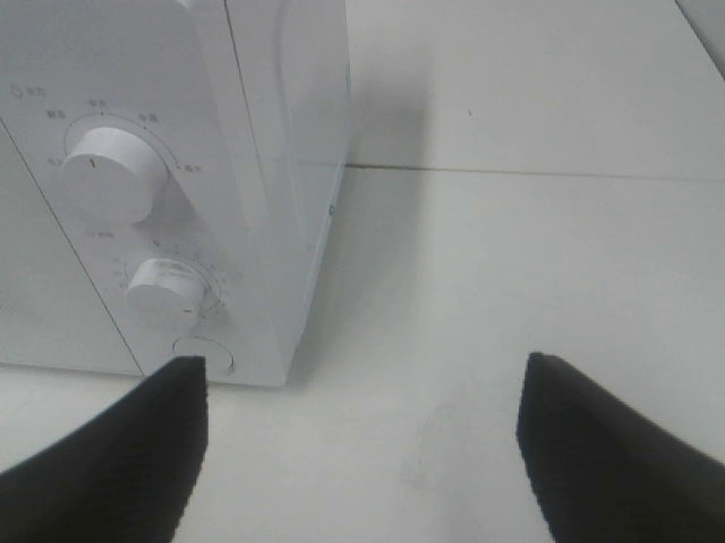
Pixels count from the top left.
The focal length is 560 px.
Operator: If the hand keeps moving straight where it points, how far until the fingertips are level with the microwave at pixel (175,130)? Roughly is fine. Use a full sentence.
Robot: Moving straight along its axis, the tool tip reaches the level of the microwave at pixel (175,130) after 13 cm.
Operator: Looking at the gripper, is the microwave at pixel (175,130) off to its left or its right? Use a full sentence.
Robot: The lateral correction needed for the microwave at pixel (175,130) is to the left.
